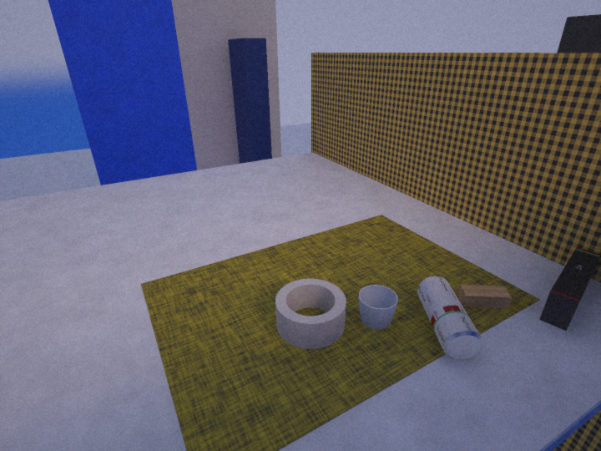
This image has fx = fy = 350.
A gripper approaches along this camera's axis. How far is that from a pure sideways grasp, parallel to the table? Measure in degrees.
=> 27 degrees.
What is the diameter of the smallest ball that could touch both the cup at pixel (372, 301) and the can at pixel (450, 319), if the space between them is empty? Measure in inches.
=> 1.9 in.
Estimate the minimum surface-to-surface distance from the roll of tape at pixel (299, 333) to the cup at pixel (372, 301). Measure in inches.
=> 0.9 in.
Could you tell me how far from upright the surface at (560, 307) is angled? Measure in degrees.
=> 0 degrees.
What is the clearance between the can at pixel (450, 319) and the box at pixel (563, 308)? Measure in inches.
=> 5.3 in.
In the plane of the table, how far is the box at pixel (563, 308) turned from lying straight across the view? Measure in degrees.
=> 45 degrees.
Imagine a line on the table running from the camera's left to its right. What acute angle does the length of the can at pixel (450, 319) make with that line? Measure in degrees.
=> 89 degrees.
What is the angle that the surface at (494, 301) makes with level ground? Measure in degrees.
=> 89 degrees.
